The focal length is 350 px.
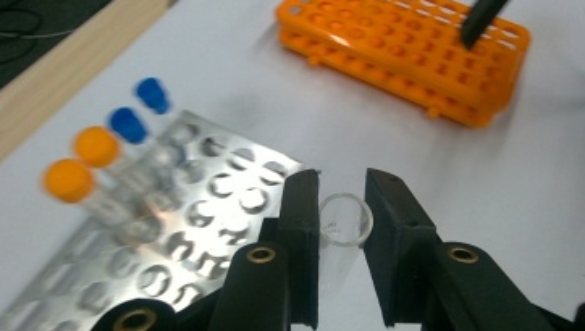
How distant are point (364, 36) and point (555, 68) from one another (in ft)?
0.767

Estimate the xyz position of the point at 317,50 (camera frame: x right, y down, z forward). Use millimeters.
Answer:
(27, -121, 373)

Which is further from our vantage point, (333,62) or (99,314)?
(333,62)

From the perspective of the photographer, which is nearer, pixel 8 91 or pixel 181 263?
pixel 181 263

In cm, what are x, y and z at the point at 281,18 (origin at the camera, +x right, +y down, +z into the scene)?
(-1.0, -14.9, 36.0)

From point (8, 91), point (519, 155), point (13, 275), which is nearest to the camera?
point (13, 275)

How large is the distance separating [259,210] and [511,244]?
22.0cm

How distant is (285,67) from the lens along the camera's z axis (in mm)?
389

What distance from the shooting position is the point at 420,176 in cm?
32.0

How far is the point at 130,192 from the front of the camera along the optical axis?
0.226m

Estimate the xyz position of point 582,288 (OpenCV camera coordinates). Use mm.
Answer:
(236, 100, 268)

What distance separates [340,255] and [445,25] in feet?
1.152

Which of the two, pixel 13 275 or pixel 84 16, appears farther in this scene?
pixel 84 16

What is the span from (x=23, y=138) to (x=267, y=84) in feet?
0.834

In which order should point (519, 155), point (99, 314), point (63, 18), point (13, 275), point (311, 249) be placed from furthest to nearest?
point (63, 18), point (519, 155), point (13, 275), point (99, 314), point (311, 249)

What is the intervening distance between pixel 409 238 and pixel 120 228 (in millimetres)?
196

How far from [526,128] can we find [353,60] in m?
0.190

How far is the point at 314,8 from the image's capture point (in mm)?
364

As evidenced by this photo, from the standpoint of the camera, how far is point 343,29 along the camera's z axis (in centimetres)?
34.8

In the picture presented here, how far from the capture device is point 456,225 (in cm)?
29.6

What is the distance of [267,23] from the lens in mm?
424

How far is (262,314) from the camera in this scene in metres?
0.055

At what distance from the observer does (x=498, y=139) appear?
1.117 ft
